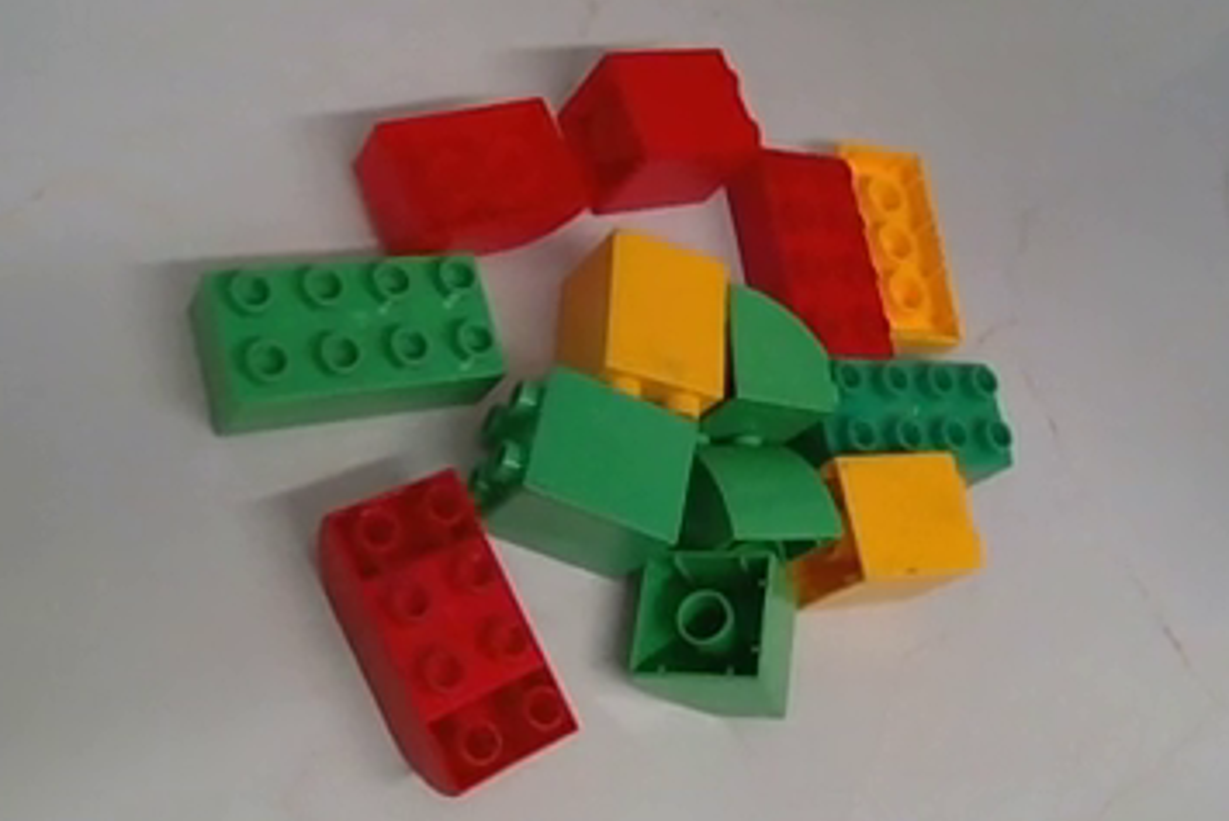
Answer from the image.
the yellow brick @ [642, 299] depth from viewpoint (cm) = 32
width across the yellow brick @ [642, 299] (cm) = 4
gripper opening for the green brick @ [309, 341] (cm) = 3
